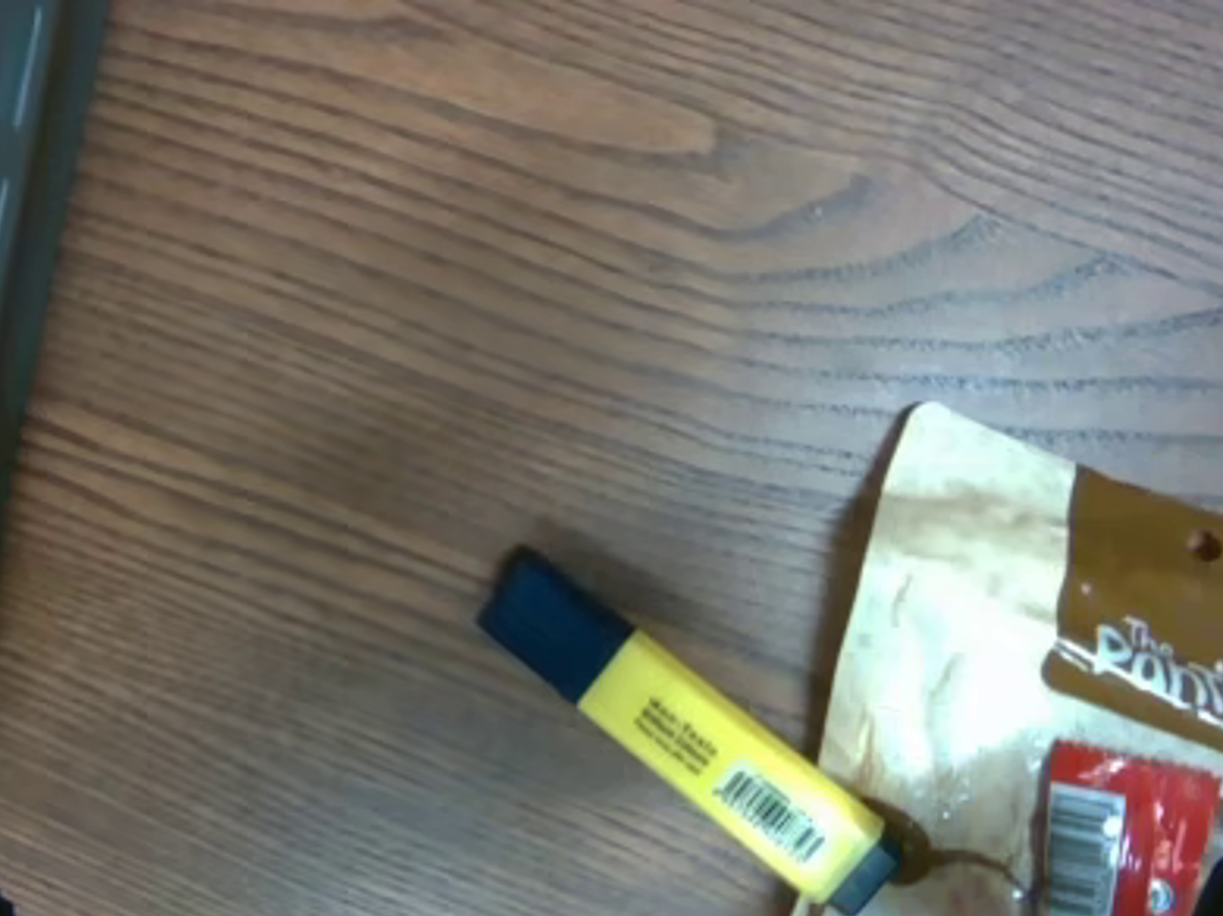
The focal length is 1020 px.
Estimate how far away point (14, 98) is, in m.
0.213
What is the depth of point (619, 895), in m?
0.278
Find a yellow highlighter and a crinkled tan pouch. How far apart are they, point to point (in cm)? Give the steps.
Yellow highlighter: pixel (788, 814), depth: about 24.3 cm
Crinkled tan pouch: pixel (1089, 613), depth: about 23.2 cm
Offset in the image plane: about 8.2 cm
Depth offset = 24.3 - 23.2 = 1.1 cm
Distance = sqrt(offset in the image plane^2 + depth offset^2) = sqrt(8.2^2 + 1.1^2) = 8.3 cm
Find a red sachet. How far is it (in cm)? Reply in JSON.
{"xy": [1130, 810], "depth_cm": 22.7}
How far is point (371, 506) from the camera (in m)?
0.269
